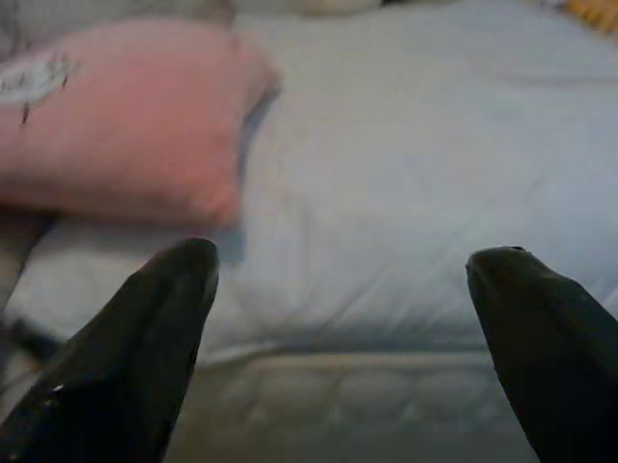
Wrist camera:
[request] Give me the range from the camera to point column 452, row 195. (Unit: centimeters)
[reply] 38.8
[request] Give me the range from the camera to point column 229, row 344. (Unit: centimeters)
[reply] 35.6
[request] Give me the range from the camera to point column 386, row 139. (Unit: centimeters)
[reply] 48.3
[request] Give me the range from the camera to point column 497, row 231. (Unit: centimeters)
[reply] 35.6
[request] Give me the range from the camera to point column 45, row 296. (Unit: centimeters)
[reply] 34.7
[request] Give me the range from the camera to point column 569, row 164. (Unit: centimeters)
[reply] 41.0
